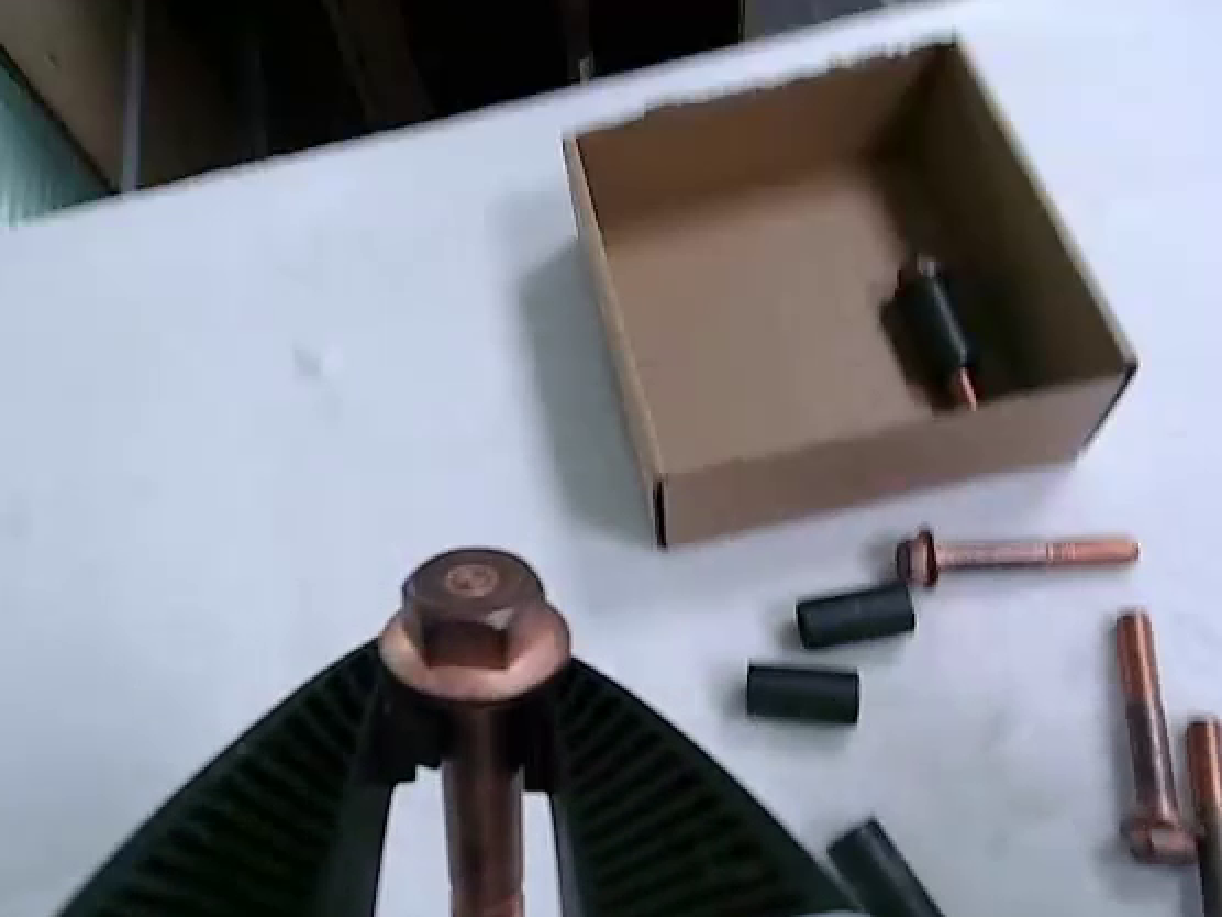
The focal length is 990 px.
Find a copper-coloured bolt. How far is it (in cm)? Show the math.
Pixel: (921, 557)
Edge pixels: (895, 557), (1137, 557)
Size in pixels = 1137 − 895 = 242 px
Real size ≈ 7.6 cm
Distance from the camera = focal length × real size ÷ size in pixels = 990 × 7.6 ÷ 242 = 31.1 cm
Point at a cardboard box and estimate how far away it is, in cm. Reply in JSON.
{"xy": [750, 223], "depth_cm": 41.1}
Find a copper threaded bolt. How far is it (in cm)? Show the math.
Pixel: (1157, 832)
Edge pixels: (1116, 630), (1163, 863)
Size in pixels = √((1163 − 1116)² + (863 − 630)²) = 238 px
Real size ≈ 7.1 cm
Distance from the camera = focal length × real size ÷ size in pixels = 990 × 7.1 ÷ 238 = 29.5 cm
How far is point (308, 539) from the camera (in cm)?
37.9
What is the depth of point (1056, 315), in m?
0.334
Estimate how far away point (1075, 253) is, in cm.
32.1
